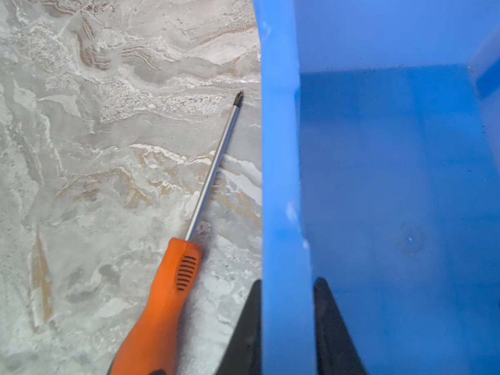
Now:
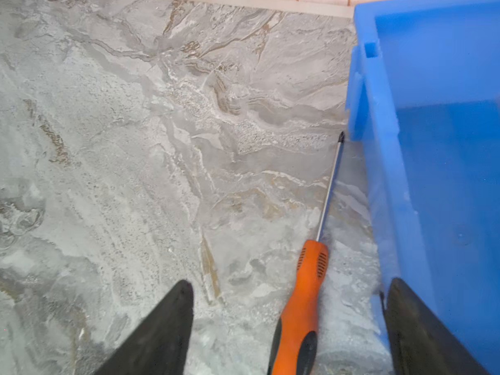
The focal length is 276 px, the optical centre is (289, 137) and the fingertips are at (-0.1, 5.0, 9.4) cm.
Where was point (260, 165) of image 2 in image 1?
[128, 137]
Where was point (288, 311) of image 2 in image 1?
[127, 343]
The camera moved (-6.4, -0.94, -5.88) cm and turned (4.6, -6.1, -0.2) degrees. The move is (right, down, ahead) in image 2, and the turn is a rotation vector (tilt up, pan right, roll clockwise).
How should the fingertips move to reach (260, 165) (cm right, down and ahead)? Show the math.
In image 1: (128, 137)
Lens distortion: small
With the camera's turn undone = (128, 137) rotated by (-4.6, 6.1, 0.2) degrees = (165, 158)
Disparity in x = 165 - 260 = -95 px
Pixels from centre = 165 - 289 = -124 px
Depth = (focal length * move right - pixels from centre * move ahead) / disparity = (276 * (-6.4) - (-124) * (-5.88)) / (-95) = (-1766.4 - 729.12) / (-95) = -2495.52 / (-95) = 26.3 cm
Right of the camera: about -2.7 cm
Down from the camera: about 2.5 cm
From the fingertips = (right, down, depth) - fingertips = (-2.7, 2.5, 26.3) - (-0.1, 5.0, 9.4) = (-2.6, -2.5, 16.9) cm
Is that point where the fingertips would close? no
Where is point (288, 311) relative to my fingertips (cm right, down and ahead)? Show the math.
In image 1: (127, 343)
Lens distortion: small
With the camera's turn undone = (127, 343) rotated by (-4.6, 6.1, 0.2) degrees = (155, 366)
Disparity in x = 155 - 288 = -133 px
Pixels from centre = 155 - 289 = -134 px
Depth = (focal length * move right - pixels from centre * move ahead) / disparity = (276 * (-6.4) - (-134) * (-5.88)) / (-133) = (-1766.4 - 787.92) / (-133) = -2554.32 / (-133) = 19.2 cm
Right of the camera: about 0.0 cm
Down from the camera: about 11.4 cm
From the fingertips = (right, down, depth) - fingertips = (0.0, 11.4, 19.2) - (-0.1, 5.0, 9.4) = (0.1, 6.4, 9.8) cm
Is that point where the fingertips would close? no
